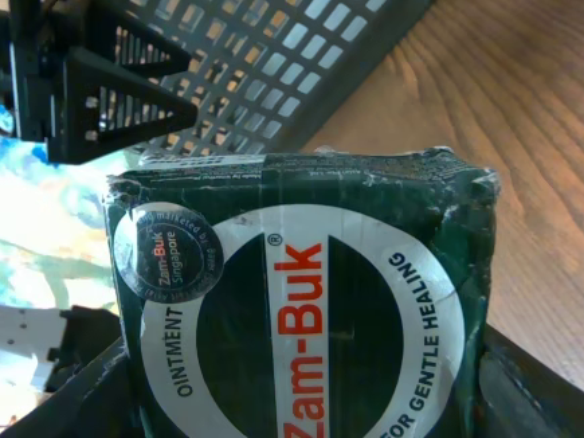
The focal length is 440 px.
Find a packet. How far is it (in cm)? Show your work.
Pixel: (300, 258)
Edges: (119, 297), (488, 291)
Size in pixels = √((488 - 119)² + (297 - 291)²) = 369 px
Real size ≈ 6.1 cm
Distance from the camera = focal length · real size / size in pixels = 440 · 6.1 / 369 = 7.3 cm
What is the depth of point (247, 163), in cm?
7.4
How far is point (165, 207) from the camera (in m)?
0.068
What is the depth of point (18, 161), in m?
0.886
